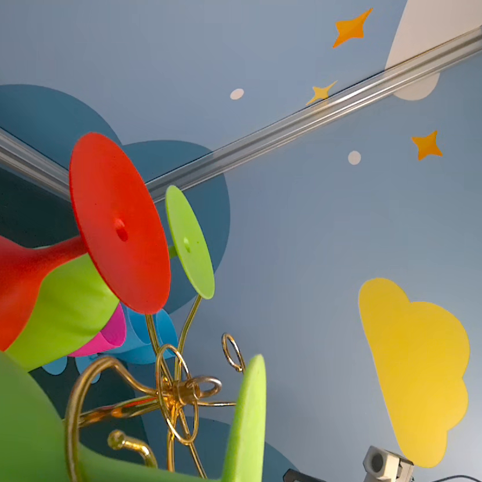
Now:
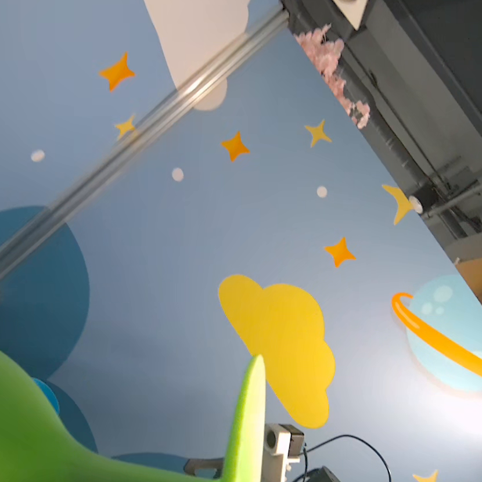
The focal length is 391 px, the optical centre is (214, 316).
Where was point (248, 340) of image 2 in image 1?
[377, 351]
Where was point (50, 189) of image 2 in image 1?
[227, 134]
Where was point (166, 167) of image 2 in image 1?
[344, 147]
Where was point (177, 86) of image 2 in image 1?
[387, 66]
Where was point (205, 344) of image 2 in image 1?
[329, 338]
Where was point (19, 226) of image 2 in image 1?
[180, 164]
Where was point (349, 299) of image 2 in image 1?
out of view
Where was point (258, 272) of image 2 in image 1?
[409, 283]
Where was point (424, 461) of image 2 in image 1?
out of view
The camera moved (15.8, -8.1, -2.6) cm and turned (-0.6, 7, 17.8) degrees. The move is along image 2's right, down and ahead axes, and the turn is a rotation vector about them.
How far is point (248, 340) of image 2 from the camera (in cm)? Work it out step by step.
In image 1: (377, 351)
Lens distortion: small
Corrected for the turn = (377, 351) rotated by (0.6, -7, -17.8) degrees = (326, 303)
Disparity in x = 326 − 248 = 78 px
Pixels from centre = 326 − 214 = 112 px
Depth = (focal length × move right − pixels from centre × move ahead) / disparity = (391 × 15.8 − 112 × (-2.6)) / 78 = (6177.8 − (-291.2)) / 78 = 6469 / 78 = 82.9 cm
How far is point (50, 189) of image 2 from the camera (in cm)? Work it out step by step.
In image 1: (227, 134)
Lens distortion: small, but non-square pixels can throw off triangulation
Estimated depth ≈ 80.3 cm
